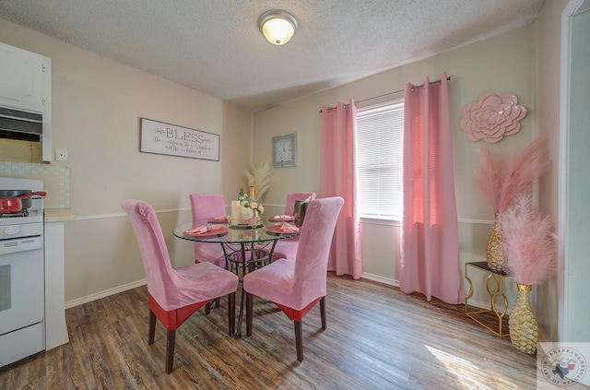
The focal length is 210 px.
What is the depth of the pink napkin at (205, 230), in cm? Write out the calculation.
Opposite edges: (182, 232), (226, 228)
Actual size ≈ 33.7 cm
Apparent size = √((226 - 182)² + (232 - 228)²) = 44 px
Depth = focal length · actual size / apparent size = 210 · 33.7 / 44 = 160.8 cm
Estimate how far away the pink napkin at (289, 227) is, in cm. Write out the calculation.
Opposite edges: (278, 229), (299, 229)
Actual size ≈ 17.0 cm
Apparent size = 299 - 278 = 21 px
Depth = focal length · actual size / apparent size = 210 · 17.0 / 21 = 170.0 cm
